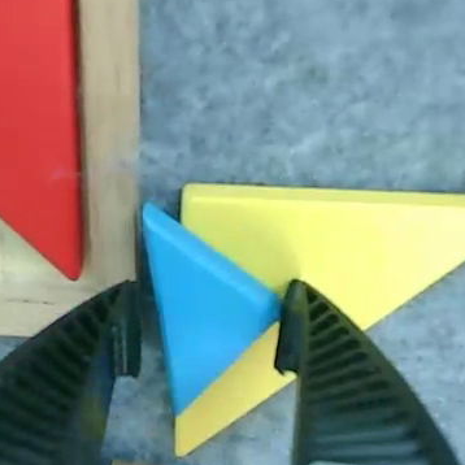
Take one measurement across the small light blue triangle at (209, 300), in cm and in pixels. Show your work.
Physical span ≈ 2.3 cm
Opposite edges: (157, 310), (270, 289)
Span in pixels = √((270 − 157)² + (310 − 289)²) = 115 px
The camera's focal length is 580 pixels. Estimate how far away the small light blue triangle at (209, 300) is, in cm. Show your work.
Depth = focal length × physical span / span in pixels = 580 × 2.3 / 115 = 11.6 cm
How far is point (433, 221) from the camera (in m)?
0.112
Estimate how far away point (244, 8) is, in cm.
11.0
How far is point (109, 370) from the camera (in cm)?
10.9
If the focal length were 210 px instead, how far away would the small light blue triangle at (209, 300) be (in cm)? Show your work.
Depth = focal length × physical span / span in pixels = 210 × 2.3 / 115 = 4.2 cm
